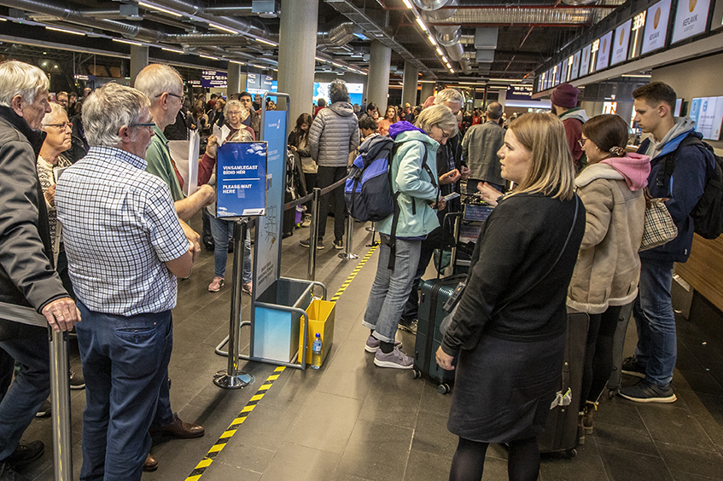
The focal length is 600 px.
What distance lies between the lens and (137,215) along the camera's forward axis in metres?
1.94

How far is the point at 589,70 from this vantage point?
12935mm

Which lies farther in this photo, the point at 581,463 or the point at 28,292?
the point at 581,463

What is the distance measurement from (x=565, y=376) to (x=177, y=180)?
6.78 ft

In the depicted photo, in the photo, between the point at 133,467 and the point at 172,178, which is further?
the point at 172,178

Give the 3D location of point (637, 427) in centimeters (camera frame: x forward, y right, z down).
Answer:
(365, 160, 110)

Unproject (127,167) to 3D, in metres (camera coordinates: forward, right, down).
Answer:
(1.99, -0.80, -0.25)

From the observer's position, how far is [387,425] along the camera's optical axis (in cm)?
338

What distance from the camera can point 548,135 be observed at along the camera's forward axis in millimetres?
2141

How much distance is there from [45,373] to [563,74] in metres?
16.5

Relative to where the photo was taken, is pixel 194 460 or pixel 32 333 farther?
pixel 194 460

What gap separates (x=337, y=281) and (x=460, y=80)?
34.5 metres

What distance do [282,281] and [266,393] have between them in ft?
3.43

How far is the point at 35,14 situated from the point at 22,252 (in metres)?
14.0

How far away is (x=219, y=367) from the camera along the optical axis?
156 inches

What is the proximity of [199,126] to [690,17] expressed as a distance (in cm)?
960

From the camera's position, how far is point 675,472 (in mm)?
3206

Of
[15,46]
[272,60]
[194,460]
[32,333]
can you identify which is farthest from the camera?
[272,60]

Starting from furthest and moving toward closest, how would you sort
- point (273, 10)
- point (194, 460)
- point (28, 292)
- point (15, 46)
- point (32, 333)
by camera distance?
point (15, 46)
point (273, 10)
point (194, 460)
point (32, 333)
point (28, 292)

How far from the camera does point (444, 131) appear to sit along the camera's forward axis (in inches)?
171

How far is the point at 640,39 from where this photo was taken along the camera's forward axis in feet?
30.5

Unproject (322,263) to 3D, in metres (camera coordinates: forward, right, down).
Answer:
(6.92, -0.46, 0.27)

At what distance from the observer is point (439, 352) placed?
228cm
